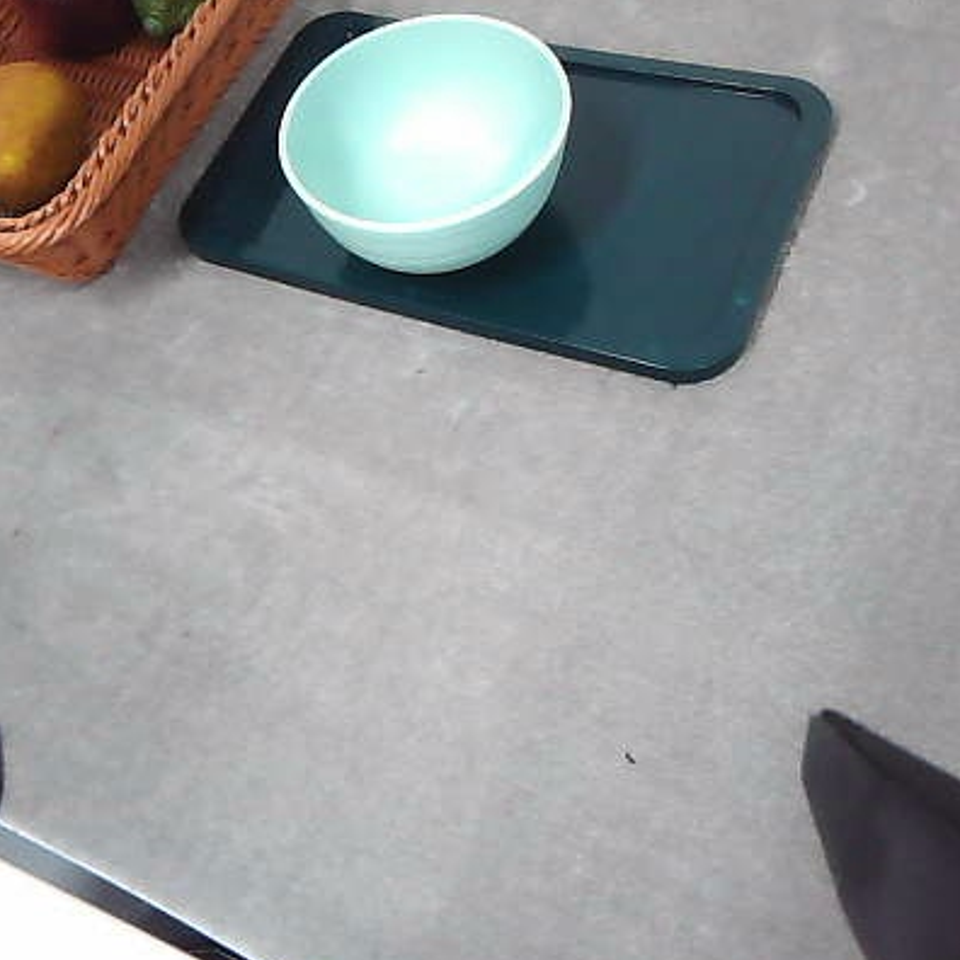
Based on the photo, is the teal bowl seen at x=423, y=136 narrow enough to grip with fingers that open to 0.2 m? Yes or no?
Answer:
yes
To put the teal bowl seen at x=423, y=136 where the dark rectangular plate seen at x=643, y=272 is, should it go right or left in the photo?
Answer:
right
